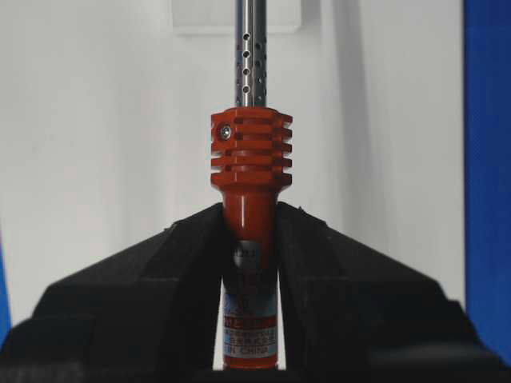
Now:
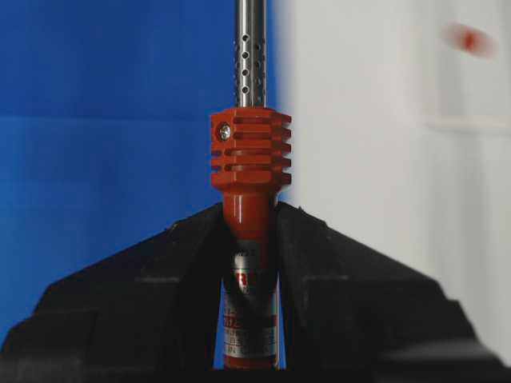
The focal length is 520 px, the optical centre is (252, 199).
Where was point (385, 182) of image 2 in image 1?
[140, 116]
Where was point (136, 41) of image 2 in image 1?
out of view
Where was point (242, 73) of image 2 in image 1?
moved
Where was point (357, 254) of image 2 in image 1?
on the gripper
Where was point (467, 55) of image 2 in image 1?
out of view
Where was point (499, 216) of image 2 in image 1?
hidden
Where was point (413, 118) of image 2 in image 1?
[172, 21]
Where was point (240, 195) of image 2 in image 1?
moved
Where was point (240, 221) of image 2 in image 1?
moved
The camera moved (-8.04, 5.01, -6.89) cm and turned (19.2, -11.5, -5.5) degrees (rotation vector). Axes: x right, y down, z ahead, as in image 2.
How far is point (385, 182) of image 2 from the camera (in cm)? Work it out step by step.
Match in image 1: (140, 116)
Lens distortion: small
Corrected for the turn = (140, 116) rotated by (-19.2, 11.5, 5.5) degrees = (247, 287)
Shift in x = 247 - 385 = -138 px
Pixels from centre = 247 - 252 = -5 px
Depth = (focal length * move right - pixels from centre * move ahead) / shift = (520 * (-8.04) - (-5) * (-6.89)) / (-138) = (-4180.8 - 34.45) / (-138) = -4215.25 / (-138) = 30.5 cm
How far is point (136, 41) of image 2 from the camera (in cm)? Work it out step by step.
Match in image 1: out of view, so can't triangulate
Estimated depth: about 33.9 cm
